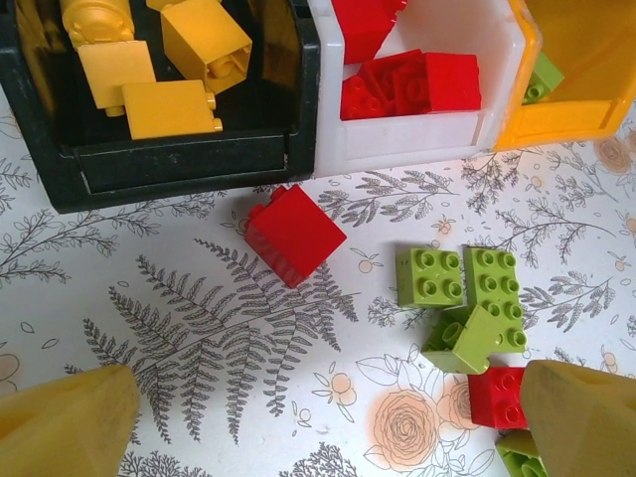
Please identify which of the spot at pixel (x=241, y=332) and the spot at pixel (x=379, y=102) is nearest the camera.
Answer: The spot at pixel (x=241, y=332).
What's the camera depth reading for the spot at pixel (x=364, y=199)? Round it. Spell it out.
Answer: Twenty-four centimetres.
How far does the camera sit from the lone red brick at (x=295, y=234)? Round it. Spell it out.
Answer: Nineteen centimetres.
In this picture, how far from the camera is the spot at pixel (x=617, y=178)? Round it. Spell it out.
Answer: Thirty-two centimetres.
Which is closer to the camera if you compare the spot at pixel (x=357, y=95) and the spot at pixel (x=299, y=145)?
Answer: The spot at pixel (x=299, y=145).
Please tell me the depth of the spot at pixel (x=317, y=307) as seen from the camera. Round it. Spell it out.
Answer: Twenty-one centimetres.
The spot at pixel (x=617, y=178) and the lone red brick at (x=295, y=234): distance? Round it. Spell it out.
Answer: Twenty-nine centimetres.
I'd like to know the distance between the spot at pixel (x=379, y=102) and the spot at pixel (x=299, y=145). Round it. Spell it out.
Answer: Seven centimetres.
